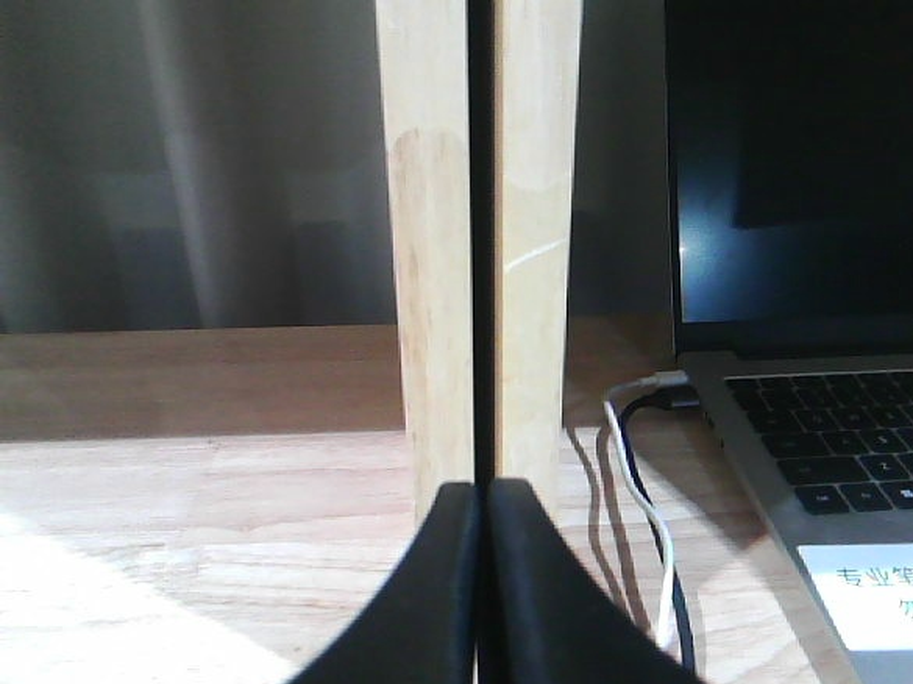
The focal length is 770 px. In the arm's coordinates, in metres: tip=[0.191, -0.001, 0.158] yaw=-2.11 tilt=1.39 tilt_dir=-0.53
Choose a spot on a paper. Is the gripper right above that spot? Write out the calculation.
Paper: pixel (893, 597)
Where the gripper would land: (482, 534)
Gap right in the image ≈ 0.150 m
Gap up in the image ≈ 0.105 m (measured in the arm's xy plane; from this camera angle, the point appears below the landing spot)
Image right, in the arm's axes = (cos(yaw), sin(yaw)) = (cos(-2.11), sin(-2.11)) = (-0.513, -0.858)
Image up, in the arm's axes = (-sin(yaw), cos(yaw)) = (0.858, -0.513)
Move = gap right × image right + gap up × image up = 0.150 × (-0.513, -0.858) + 0.105 × (0.858, -0.513) = (0.013, -0.183) m
Target = tip + move = (0.191, -0.001) + (0.013, -0.183) = (0.204, -0.184) m
Distance to move = √(0.013² + (-0.183)²) = 0.183 m
Lined up (within 0.02 m)? 0.183 ≥ 0.02, so no
